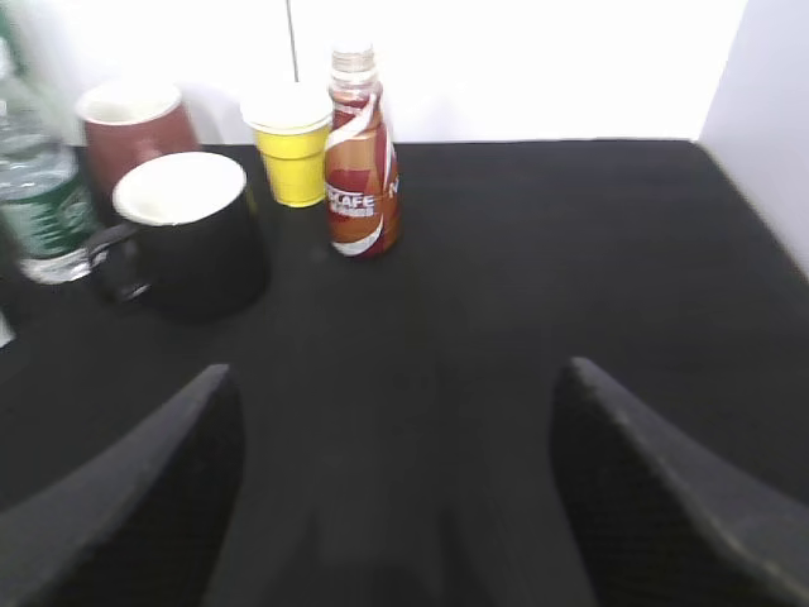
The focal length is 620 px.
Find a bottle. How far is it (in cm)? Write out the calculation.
Position in the image: (360, 157)
Endpoints: (362, 44), (362, 256)
Size in the image = 256 − 44 = 212 px
True size ≈ 13.7 cm
Depth = focal length × true size ÷ size in the image = 620 × 13.7 ÷ 212 = 40.1 cm
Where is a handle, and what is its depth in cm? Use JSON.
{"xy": [116, 287], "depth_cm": 37.3}
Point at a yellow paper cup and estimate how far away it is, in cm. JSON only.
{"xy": [296, 163], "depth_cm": 46.6}
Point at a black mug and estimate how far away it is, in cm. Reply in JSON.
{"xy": [183, 253], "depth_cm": 35.5}
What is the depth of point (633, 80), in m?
0.546
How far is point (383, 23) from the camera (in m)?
0.520
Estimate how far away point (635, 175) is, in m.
0.500
